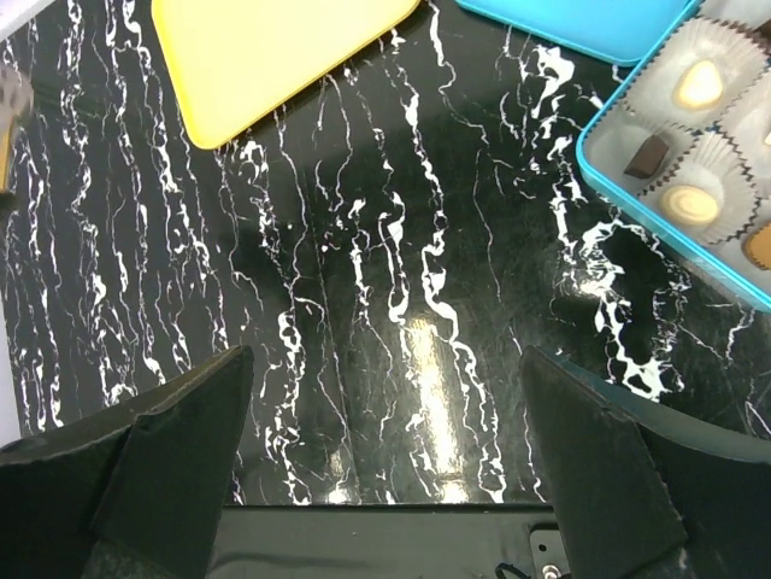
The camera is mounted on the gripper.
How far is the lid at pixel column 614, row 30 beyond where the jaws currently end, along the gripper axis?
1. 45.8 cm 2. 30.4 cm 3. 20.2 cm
2
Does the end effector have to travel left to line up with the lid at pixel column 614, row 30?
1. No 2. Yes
1
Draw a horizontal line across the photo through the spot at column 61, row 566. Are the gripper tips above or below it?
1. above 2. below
1
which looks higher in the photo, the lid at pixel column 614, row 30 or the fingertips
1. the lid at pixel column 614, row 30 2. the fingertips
1
